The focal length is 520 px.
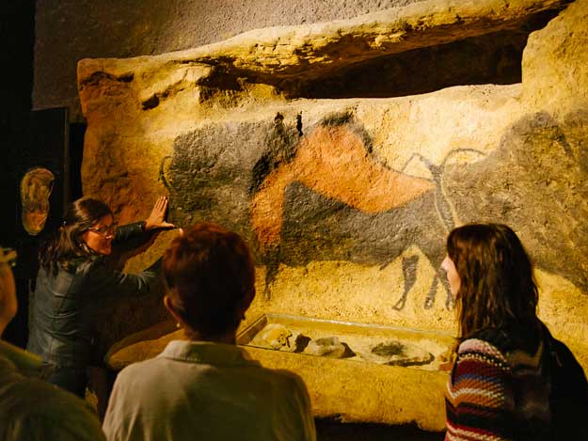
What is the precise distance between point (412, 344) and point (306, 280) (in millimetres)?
687

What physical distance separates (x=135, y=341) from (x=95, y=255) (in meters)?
0.50

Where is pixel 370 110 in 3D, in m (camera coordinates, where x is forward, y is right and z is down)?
(2.74, 0.40, -0.58)

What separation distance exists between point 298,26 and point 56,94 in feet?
6.37

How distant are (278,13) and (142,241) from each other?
1567 mm

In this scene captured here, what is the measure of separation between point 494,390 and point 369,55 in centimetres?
207

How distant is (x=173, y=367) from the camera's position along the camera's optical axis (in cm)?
88

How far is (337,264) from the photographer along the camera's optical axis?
2.80m

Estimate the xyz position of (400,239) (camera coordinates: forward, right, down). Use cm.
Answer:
(266, 54, 9)

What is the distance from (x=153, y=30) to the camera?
337 cm

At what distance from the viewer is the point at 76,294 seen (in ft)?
6.97

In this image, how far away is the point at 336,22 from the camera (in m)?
2.61

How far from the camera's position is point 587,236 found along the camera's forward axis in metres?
2.19

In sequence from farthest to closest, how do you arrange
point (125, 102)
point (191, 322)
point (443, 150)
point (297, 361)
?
point (125, 102)
point (443, 150)
point (297, 361)
point (191, 322)

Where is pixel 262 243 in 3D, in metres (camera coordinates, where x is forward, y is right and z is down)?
(2.88, -0.18, 0.12)

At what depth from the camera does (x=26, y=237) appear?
3.04 m

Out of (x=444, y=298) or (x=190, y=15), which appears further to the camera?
(x=190, y=15)

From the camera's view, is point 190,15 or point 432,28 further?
point 190,15

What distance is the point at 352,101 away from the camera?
285 cm

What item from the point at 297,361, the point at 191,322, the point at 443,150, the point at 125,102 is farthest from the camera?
the point at 125,102

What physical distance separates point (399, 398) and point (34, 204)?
2.32 metres

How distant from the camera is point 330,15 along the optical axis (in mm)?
2952

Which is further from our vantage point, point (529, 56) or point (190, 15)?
point (190, 15)
